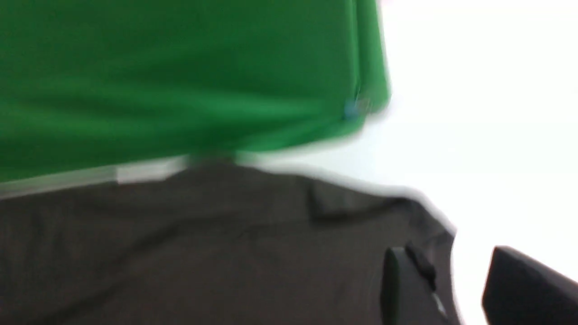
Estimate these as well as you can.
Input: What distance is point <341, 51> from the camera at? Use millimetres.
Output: 549 millimetres
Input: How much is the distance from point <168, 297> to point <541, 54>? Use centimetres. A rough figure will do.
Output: 72 centimetres
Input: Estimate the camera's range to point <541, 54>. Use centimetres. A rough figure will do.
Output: 72 centimetres
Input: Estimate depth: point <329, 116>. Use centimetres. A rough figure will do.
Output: 63 centimetres
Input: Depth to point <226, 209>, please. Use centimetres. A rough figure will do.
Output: 56 centimetres
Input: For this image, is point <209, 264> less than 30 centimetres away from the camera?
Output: no
